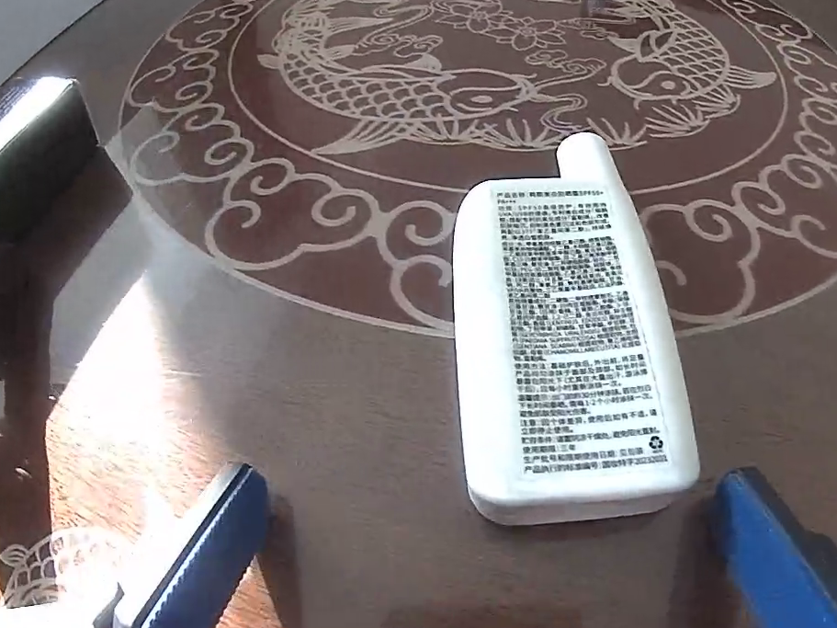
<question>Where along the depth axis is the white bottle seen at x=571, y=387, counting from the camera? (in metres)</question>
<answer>0.113 metres</answer>
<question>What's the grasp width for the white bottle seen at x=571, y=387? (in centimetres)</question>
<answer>4.8 centimetres</answer>
